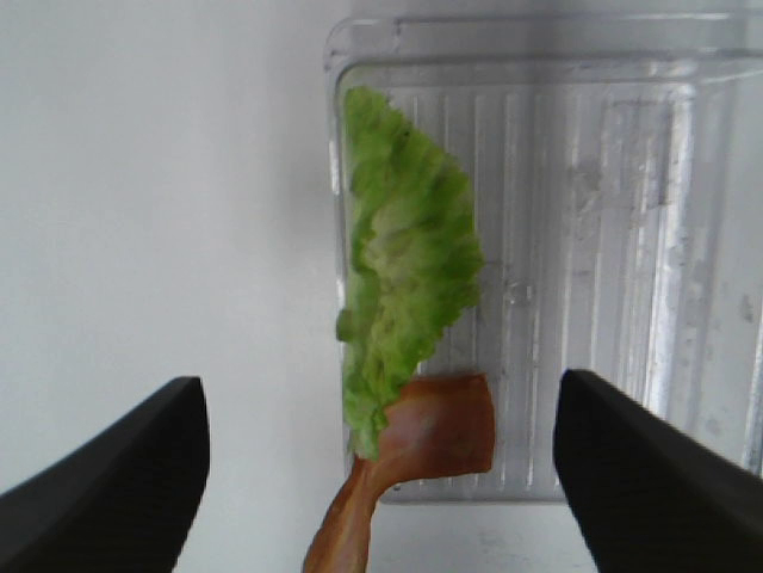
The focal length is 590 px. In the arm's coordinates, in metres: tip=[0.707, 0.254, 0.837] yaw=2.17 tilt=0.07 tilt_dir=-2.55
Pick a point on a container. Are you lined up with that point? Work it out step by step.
Container: pixel (605, 131)
Spot straight below the gripper: (375, 273)
Gap right in the picture: about 0.082 m
Gap up in the picture: about 0.049 m
Picture right, in the arm's axes = (cos(yaw), sin(yaw)) = (cos(2.17), sin(2.17)) = (-0.564, 0.826)
Picture up, in the arm's axes = (-sin(yaw), cos(yaw)) = (-0.826, -0.564)
Move = gap right * picture right + gap up * picture up = 0.082 * (-0.564, 0.826) + 0.049 * (-0.826, -0.564) = (-0.087, 0.040) m
Target = tip + move = (0.707, 0.254) + (-0.087, 0.040) = (0.620, 0.294) m
Distance to move = sqrt((-0.087)^2 + 0.040^2) = 0.096 m
Lined up (within 0.02 m)? 0.096 >= 0.02, so no
